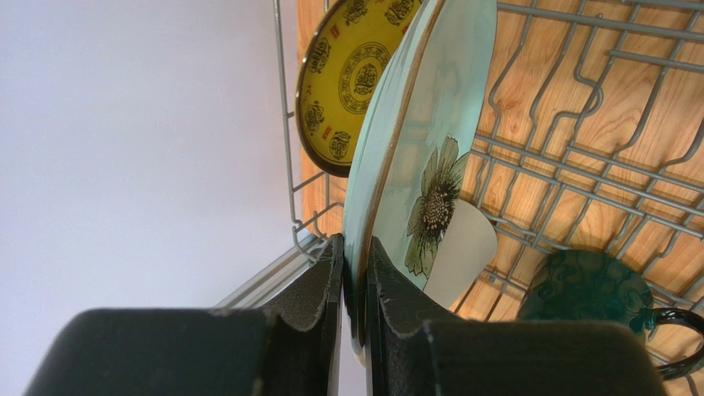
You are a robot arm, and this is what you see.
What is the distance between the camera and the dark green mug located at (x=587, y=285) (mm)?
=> 267mm
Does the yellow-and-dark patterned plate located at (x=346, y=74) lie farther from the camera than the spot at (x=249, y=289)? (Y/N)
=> N
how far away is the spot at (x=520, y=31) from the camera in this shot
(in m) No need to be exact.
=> 0.26m
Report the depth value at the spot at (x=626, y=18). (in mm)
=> 218mm
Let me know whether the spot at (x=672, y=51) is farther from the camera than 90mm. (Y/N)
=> Y
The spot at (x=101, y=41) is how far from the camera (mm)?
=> 256mm
